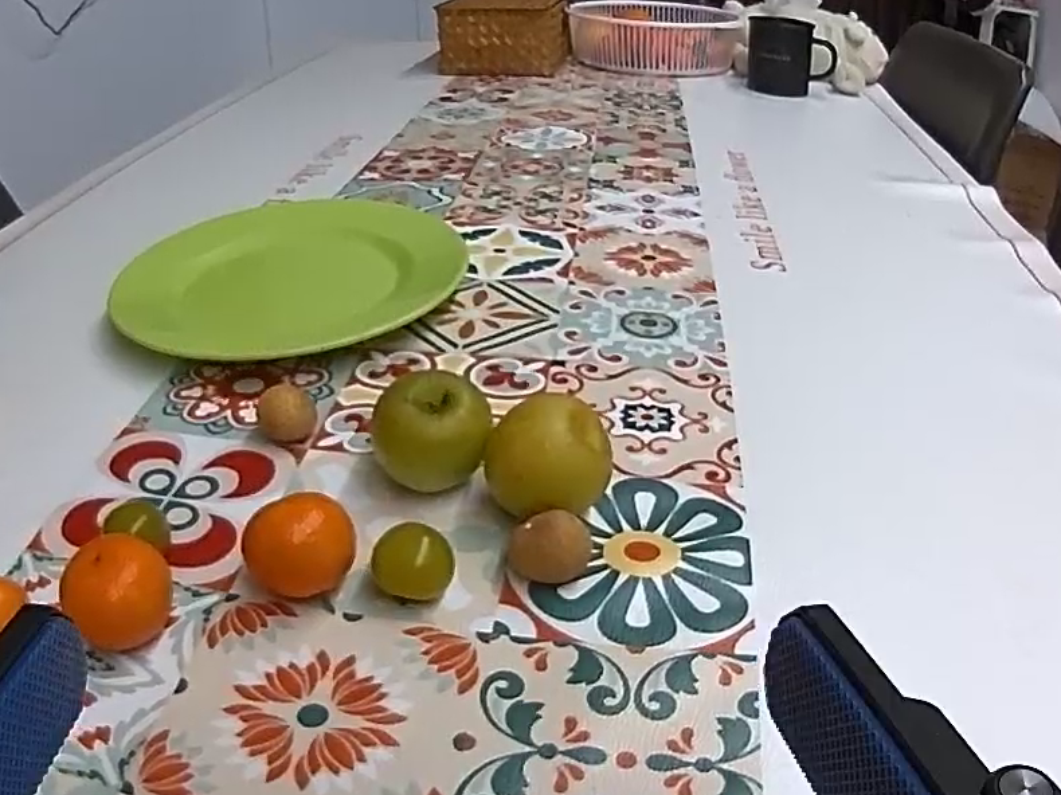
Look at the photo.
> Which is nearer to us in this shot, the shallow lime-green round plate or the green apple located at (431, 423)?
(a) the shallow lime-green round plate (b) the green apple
b
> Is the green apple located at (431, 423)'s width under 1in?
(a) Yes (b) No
b
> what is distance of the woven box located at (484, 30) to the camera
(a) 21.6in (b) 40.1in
b
